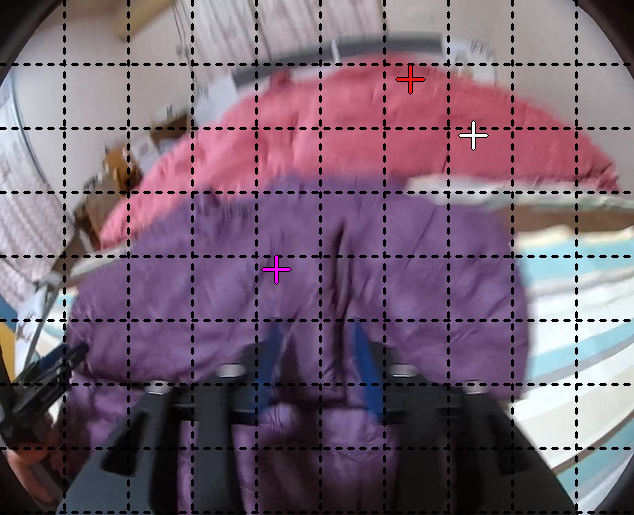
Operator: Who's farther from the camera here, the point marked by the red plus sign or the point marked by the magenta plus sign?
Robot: The point marked by the red plus sign
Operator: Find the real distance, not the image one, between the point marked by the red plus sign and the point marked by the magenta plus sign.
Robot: About 62.2 inches
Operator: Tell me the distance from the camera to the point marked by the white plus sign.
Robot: About 16.5 inches
